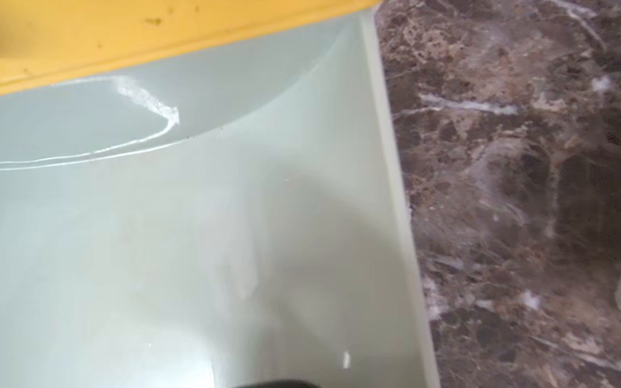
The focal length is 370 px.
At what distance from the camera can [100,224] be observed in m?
0.154

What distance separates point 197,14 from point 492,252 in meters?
0.165

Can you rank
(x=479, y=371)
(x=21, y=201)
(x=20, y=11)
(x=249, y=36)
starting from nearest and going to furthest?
(x=20, y=11) → (x=249, y=36) → (x=21, y=201) → (x=479, y=371)

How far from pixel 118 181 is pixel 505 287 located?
0.612 ft

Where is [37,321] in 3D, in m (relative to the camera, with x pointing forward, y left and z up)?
(0.146, 0.127, -0.055)

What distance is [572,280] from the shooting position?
0.189 meters

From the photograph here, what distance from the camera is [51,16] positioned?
7.7 centimetres

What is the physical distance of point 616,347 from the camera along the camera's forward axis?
183mm

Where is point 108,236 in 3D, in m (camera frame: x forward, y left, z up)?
(0.154, 0.094, -0.018)

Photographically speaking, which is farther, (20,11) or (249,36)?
(249,36)

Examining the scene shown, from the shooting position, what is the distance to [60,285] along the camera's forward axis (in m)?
0.149

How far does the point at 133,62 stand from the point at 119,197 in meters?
0.080

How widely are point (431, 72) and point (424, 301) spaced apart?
0.110 metres

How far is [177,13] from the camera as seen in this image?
8.7cm

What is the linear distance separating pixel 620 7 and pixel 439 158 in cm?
11.7

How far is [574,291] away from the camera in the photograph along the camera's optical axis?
18.8 centimetres

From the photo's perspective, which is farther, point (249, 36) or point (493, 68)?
point (493, 68)

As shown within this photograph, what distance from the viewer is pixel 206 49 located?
10.8 cm

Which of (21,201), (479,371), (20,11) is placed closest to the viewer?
(20,11)

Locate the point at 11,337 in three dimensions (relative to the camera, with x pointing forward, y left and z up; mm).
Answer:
(144, 140, -62)

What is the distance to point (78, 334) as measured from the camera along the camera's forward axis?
147 mm

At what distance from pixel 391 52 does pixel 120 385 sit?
0.207 meters
